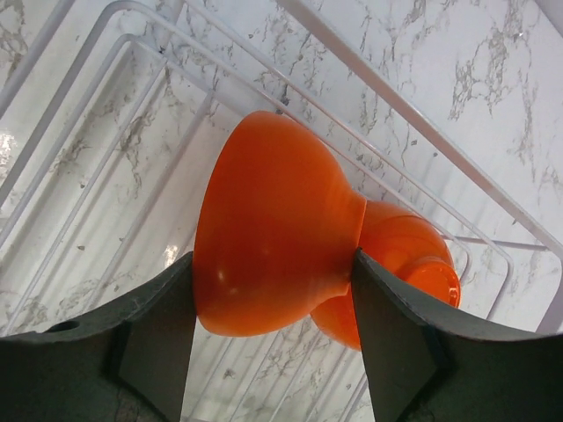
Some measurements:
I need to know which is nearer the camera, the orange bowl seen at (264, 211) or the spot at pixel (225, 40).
the orange bowl seen at (264, 211)
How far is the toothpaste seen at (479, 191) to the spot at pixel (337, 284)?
I can't find the toothpaste in this picture.
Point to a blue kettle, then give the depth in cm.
I can't find the blue kettle in this picture.
